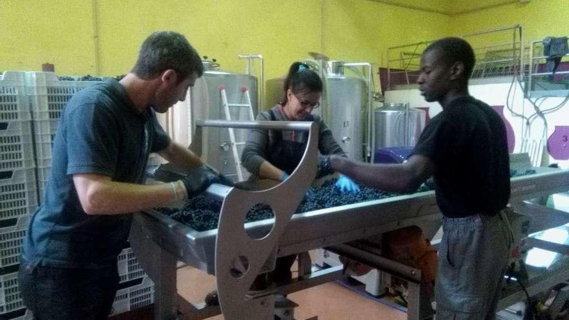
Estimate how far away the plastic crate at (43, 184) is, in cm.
184.9
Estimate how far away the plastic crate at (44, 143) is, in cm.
184.5
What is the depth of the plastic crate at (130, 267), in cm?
201.0
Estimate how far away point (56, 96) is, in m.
1.851
